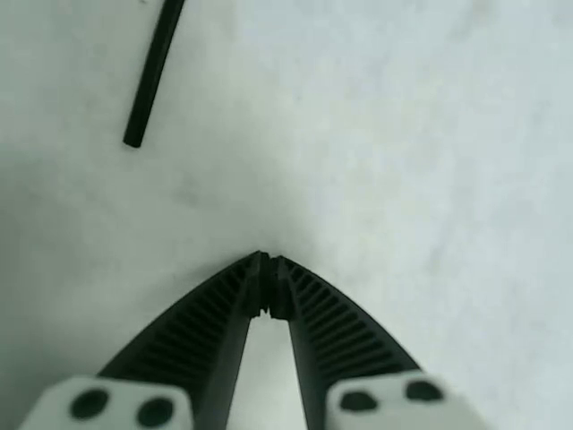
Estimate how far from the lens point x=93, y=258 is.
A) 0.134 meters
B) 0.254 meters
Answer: A) 0.134 meters
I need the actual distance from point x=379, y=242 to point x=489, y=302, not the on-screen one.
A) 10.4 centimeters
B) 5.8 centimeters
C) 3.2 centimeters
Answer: B) 5.8 centimeters
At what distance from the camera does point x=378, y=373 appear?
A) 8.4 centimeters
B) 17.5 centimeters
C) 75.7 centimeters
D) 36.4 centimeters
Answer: A) 8.4 centimeters
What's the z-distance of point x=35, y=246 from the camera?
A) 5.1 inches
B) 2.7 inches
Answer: A) 5.1 inches
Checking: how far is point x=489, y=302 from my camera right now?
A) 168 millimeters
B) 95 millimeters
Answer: A) 168 millimeters
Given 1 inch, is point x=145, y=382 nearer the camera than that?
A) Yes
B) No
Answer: B) No
